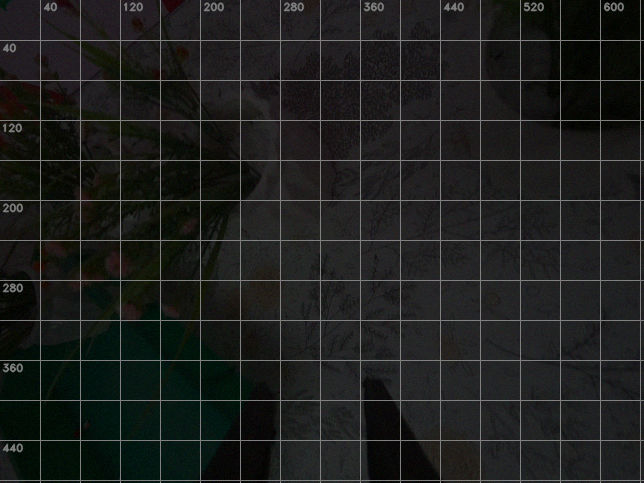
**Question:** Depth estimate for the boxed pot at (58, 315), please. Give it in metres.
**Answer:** 0.316 m

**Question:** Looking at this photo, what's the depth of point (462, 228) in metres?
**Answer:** 0.202 m

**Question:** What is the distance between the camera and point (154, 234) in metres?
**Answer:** 0.144 m

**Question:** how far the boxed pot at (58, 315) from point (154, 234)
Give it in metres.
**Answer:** 0.280 m

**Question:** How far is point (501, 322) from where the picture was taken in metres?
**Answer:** 0.189 m

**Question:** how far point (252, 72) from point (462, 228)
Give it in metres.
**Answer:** 0.247 m

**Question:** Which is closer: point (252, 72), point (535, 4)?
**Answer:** point (535, 4)

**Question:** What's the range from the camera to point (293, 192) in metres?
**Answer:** 0.201 m

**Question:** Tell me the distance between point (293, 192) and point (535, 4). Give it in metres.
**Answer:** 0.145 m

